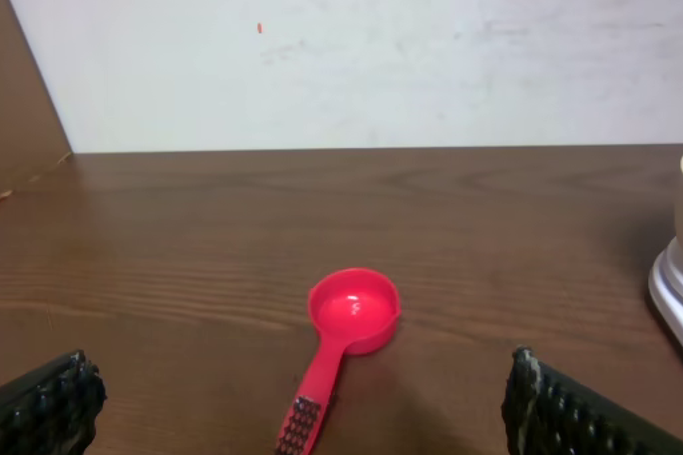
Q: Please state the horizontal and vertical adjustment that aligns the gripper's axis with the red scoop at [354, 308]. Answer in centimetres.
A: 3.6 centimetres to the right, 12.4 centimetres down
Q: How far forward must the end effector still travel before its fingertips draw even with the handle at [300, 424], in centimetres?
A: 10.2 centimetres
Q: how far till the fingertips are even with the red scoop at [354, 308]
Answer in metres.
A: 0.196 metres
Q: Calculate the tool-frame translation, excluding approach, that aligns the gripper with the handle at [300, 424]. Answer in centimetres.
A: 0.3 centimetres to the left, 13.7 centimetres down
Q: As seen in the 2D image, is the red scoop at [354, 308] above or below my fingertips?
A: above
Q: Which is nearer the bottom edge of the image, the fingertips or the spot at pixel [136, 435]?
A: the spot at pixel [136, 435]
